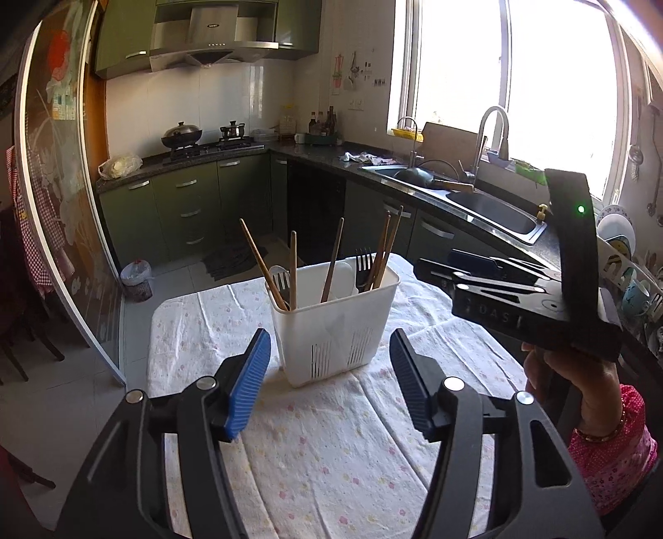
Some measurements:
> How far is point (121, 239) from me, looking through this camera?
131.2 cm
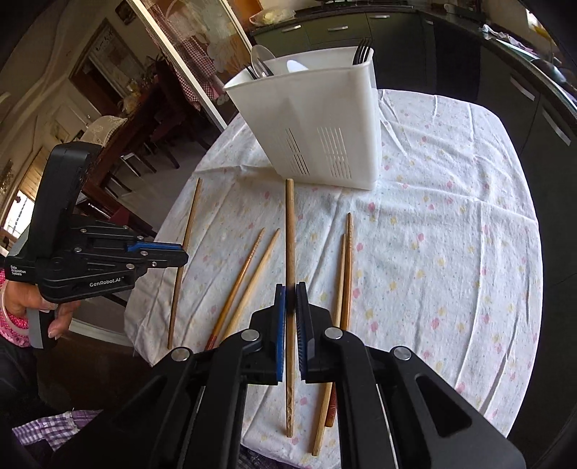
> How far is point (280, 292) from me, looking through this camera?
11.1 cm
